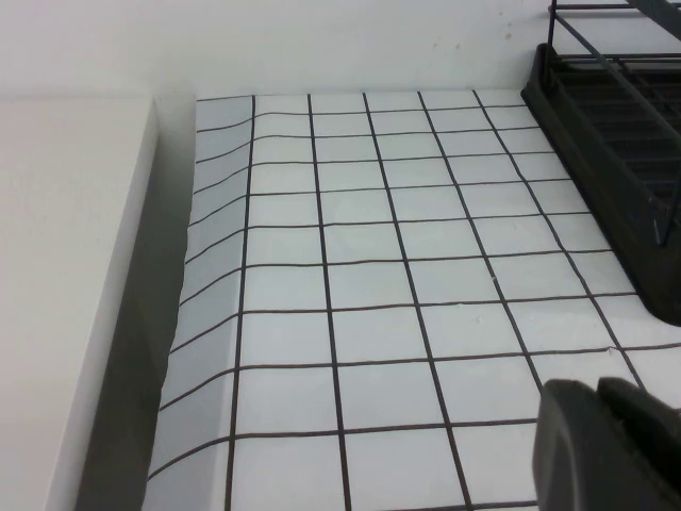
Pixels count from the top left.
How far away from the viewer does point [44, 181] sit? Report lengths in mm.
489 mm
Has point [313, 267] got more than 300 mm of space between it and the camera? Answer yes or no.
yes
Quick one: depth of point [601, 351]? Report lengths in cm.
34.8 cm
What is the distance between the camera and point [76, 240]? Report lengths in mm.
431 mm
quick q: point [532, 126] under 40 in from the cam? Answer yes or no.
yes
